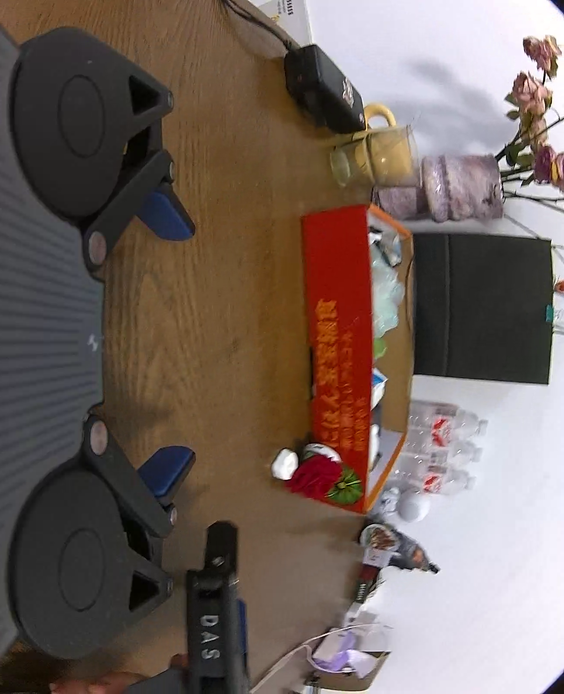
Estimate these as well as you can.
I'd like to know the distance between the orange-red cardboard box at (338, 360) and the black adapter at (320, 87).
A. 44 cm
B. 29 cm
B
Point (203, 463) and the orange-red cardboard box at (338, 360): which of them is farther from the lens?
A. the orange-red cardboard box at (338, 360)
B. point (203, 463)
A
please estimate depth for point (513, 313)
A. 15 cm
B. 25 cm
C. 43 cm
C
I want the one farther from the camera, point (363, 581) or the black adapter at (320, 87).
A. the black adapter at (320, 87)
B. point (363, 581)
B
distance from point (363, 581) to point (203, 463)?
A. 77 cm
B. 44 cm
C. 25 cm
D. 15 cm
A
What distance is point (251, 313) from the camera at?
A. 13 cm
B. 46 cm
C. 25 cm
C
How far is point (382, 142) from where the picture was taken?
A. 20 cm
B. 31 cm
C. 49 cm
B
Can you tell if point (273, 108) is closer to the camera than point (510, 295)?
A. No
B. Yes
B
